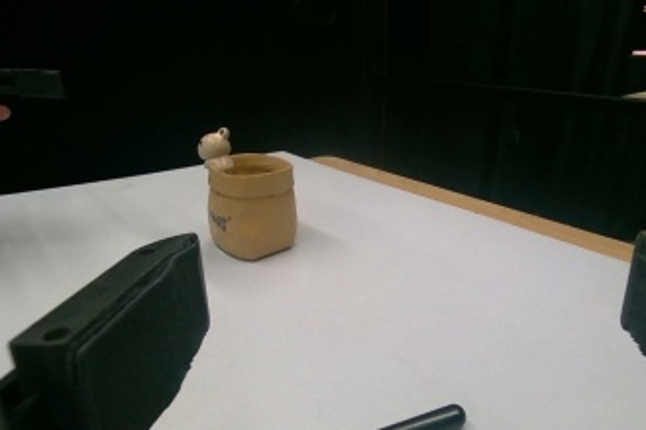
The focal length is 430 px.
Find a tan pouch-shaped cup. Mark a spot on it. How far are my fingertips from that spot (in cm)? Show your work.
Where the fingertips would meet: pixel (408, 242), depth ≈ 11.2 cm
Tan pouch-shaped cup: pixel (252, 207), depth ≈ 35.5 cm
Ahead = object depth − fingertip depth = 35.5 − 11.2 = 24.3 cm
Right of the fingertips ≈ -11.0 cm
Down from the fingertips ≈ -1.5 cm
Straight-line distance = √(ahead² + right² + down²) = √(24.3² + (-11.0)² + (-1.5)²) = 26.7 cm
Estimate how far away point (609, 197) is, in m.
1.93
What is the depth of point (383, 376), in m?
0.25
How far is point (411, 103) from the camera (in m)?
1.60
